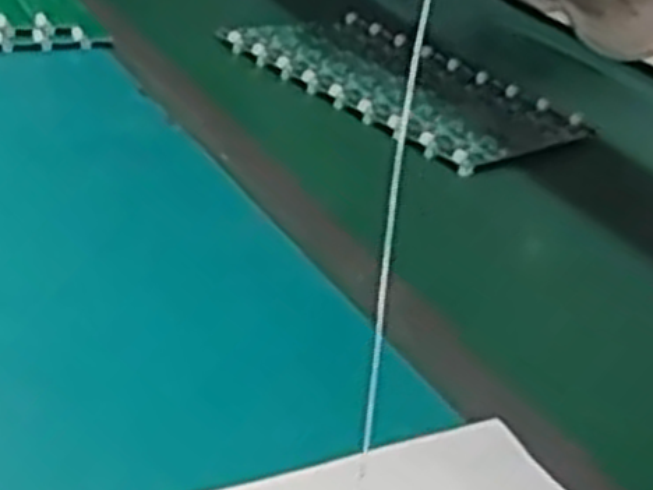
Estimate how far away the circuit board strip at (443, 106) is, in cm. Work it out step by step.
Endpoints: (218, 35), (590, 132)
Real span ≈ 27.2 cm
Span in pixels = √((590 - 218)² + (132 - 35)²) = 384 px
Focal length ≈ 1120 px
Distance from the camera = focal length · real span / span in pixels = 1120 · 27.2 / 384 = 79.3 cm
